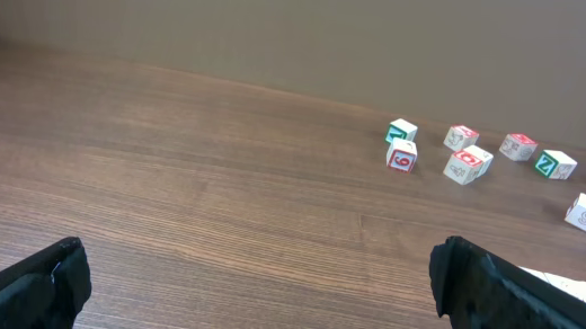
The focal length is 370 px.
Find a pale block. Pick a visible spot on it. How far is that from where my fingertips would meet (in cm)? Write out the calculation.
Where the fingertips would meet: at (263, 257), depth ≈ 9.5 cm
Pale block: at (518, 147), depth ≈ 53.7 cm
Ahead = object depth - fingertip depth = 53.7 - 9.5 = 44.2 cm
Right of the fingertips ≈ 37.4 cm
Down from the fingertips ≈ -0.5 cm
Total distance = √(ahead² + right² + down²) = √(44.2² + 37.4² + (-0.5)²) = 57.9 cm
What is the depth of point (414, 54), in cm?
57.8
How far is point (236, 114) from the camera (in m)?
0.535
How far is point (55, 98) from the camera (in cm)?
49.4
